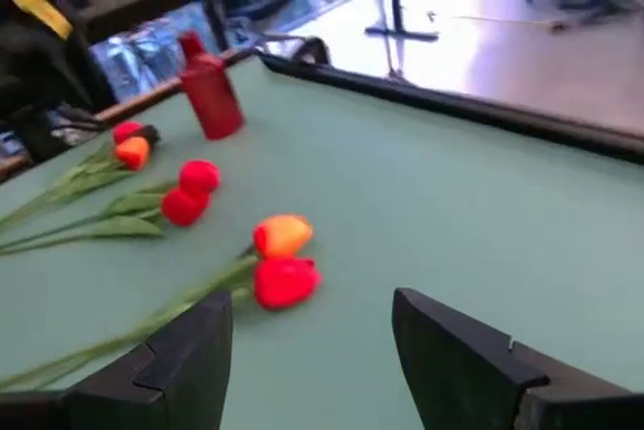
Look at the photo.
Operator: Looking at the picture, what's the actual width of the red vase? Round it. Write numbers in words.
Robot: five centimetres
Operator: What's your best estimate of how long the red vase is? Round it. Write numbers in words.
Robot: thirteen centimetres
Operator: From the camera, how far is the red vase? Round it. Write numbers in words.
Robot: fifty-one centimetres
